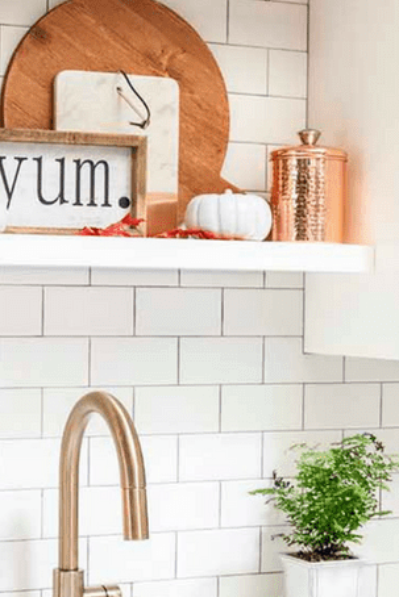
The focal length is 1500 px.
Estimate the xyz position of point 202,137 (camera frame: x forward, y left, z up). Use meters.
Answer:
(2.59, 0.00, 0.28)

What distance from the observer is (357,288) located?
2562 mm

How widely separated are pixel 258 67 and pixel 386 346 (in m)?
0.56

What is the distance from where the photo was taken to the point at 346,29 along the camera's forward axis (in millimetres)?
2623

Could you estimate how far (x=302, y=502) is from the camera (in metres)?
2.59

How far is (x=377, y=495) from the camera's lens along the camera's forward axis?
2.77m

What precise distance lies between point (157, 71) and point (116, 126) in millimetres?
131

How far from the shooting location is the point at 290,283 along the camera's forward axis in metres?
2.71

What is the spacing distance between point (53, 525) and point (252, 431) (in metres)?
0.41

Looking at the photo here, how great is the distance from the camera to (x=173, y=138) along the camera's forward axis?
8.38 ft

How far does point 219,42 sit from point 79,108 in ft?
1.03

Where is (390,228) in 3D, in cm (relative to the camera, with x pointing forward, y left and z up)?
(249, -31, 11)

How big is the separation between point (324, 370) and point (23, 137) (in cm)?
75

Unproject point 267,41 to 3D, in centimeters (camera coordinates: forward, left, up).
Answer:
(269, -12, 45)

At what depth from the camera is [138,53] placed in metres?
2.54

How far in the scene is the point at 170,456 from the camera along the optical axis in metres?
2.60

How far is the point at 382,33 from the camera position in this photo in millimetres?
2518
